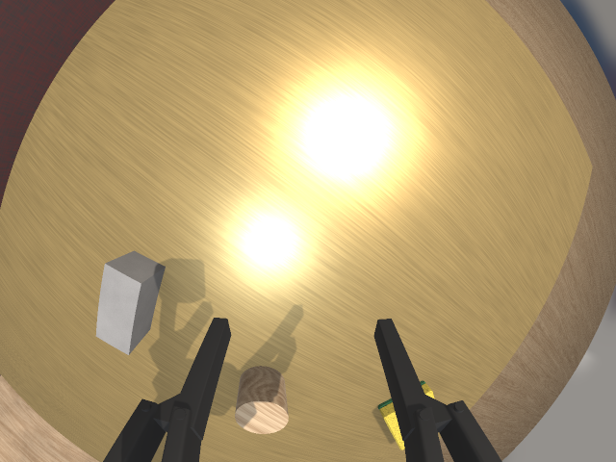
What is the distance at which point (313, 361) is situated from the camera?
0.243 metres

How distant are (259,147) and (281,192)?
0.043m

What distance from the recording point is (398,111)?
22.1 centimetres

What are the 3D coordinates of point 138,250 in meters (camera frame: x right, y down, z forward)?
(-0.158, 0.018, 0.206)

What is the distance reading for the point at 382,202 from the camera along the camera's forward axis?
9.07 inches

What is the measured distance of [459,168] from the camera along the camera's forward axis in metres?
0.238

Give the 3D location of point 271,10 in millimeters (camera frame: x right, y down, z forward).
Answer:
(-36, -220, 191)

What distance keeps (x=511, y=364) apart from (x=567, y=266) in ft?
3.296

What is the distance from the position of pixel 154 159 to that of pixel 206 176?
0.054 meters

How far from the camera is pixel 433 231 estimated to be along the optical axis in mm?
242

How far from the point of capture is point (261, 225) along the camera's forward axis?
219 mm

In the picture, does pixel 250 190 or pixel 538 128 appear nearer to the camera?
pixel 250 190

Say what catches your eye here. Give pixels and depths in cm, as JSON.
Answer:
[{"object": "block", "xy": [128, 300], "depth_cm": 16.2}, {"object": "cylinder", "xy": [262, 400], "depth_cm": 18.5}]

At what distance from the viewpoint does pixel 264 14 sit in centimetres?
19.1

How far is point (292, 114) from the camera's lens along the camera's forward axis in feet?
0.688

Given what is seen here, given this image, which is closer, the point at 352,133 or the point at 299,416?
the point at 352,133

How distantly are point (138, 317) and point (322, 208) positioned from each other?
0.183 m

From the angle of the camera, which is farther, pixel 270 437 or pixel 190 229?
pixel 270 437
